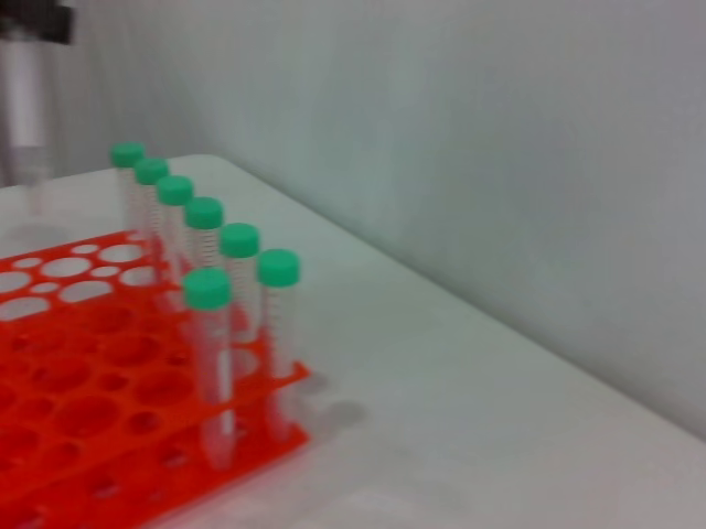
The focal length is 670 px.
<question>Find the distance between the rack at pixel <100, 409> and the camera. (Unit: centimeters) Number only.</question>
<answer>32.7</answer>
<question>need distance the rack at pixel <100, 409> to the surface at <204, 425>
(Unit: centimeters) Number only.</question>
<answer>5.2</answer>
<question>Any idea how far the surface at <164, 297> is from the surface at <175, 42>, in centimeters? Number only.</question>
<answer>47.0</answer>
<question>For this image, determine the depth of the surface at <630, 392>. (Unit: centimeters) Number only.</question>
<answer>44.9</answer>
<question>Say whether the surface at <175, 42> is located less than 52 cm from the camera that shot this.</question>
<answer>no</answer>
